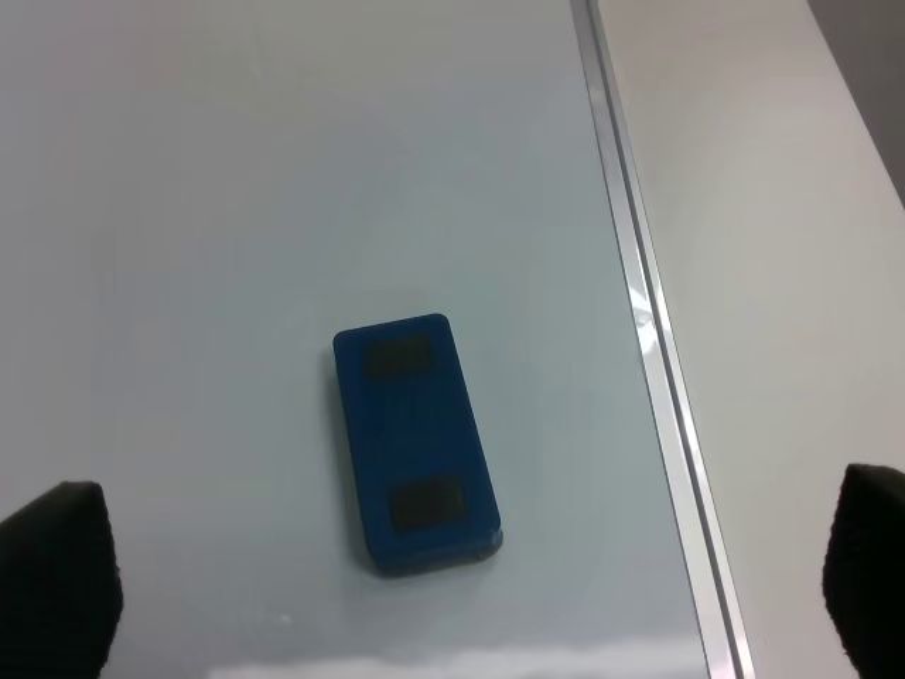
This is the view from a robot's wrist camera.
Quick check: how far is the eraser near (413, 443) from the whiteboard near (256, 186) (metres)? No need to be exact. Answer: About 0.19 metres.
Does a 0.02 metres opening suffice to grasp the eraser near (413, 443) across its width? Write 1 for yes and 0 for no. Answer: 0
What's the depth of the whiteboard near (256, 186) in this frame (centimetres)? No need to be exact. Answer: About 47 centimetres.
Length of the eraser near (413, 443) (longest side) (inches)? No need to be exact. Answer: About 4 inches.
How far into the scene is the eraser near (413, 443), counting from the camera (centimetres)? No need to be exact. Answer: About 36 centimetres.
